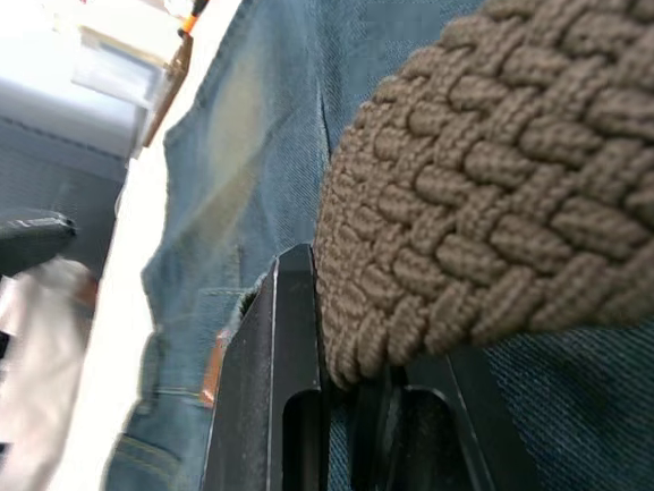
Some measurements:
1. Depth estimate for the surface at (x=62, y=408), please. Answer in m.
I'd estimate 0.736 m.
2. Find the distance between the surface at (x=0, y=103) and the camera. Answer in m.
It's roughly 0.888 m from the lens.
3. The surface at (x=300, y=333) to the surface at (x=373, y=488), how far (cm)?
Looks like 2.8 cm.
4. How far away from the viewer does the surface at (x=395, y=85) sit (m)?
The camera is 0.064 m from the surface at (x=395, y=85).
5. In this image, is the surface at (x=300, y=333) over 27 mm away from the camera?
Yes.
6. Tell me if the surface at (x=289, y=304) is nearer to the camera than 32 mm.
No.
